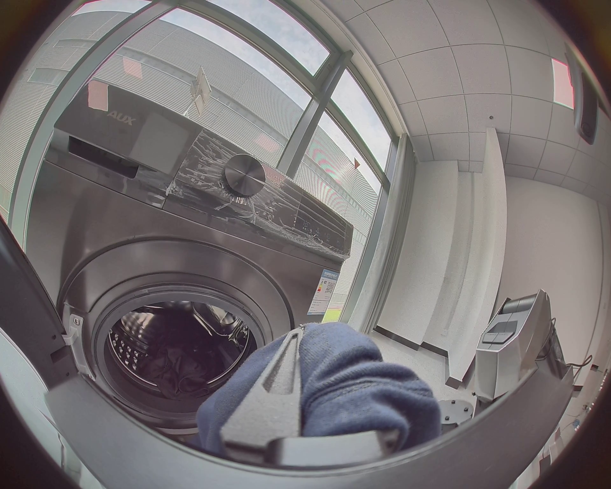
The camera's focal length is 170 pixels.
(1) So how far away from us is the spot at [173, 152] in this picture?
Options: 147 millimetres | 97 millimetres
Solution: 147 millimetres
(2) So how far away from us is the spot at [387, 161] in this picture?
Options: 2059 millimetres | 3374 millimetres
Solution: 2059 millimetres
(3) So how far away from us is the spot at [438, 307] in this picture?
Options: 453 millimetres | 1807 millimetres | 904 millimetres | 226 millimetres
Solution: 1807 millimetres
